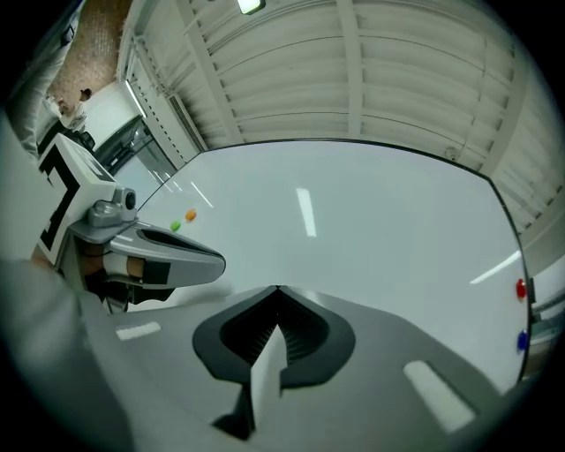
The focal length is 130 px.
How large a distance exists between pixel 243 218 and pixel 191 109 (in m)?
2.984

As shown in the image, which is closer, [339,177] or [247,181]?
[339,177]

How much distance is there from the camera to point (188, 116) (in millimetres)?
1745

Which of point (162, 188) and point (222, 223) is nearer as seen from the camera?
point (222, 223)

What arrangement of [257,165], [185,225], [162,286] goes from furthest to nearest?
1. [257,165]
2. [185,225]
3. [162,286]

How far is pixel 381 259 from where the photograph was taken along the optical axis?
0.123m

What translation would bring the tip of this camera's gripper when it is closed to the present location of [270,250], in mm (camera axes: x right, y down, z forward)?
(-6, -18, 61)

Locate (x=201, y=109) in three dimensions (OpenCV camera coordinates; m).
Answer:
(-1.331, -1.909, 1.645)

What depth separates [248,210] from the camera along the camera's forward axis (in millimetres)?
227

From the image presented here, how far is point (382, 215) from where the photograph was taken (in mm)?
153

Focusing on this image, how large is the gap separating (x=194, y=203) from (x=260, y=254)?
0.820ft

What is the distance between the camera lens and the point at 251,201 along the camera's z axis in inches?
9.45

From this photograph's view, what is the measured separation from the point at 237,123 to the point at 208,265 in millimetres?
2301

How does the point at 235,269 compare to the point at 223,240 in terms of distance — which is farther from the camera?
the point at 223,240

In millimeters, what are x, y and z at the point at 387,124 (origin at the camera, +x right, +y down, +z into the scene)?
(988, -921, 883)

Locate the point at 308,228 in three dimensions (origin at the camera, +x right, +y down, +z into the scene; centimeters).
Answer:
(3.6, 0.7, 17.2)

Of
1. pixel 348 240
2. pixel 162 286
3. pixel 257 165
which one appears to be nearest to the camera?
pixel 162 286

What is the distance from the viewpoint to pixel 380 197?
0.172 m

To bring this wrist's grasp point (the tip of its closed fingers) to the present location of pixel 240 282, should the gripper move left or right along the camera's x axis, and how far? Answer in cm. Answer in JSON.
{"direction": "left", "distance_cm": 4.2}

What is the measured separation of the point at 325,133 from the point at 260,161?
1394 mm

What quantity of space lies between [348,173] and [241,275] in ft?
0.790

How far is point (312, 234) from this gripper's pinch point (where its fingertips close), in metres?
0.083

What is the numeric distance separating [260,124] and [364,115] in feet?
4.193

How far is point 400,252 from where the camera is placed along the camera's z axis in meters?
0.120

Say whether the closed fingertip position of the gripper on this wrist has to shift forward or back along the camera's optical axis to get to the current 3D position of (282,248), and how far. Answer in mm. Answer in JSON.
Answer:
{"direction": "forward", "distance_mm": 58}

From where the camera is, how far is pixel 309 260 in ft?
0.467

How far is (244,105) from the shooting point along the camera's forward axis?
141.1 cm
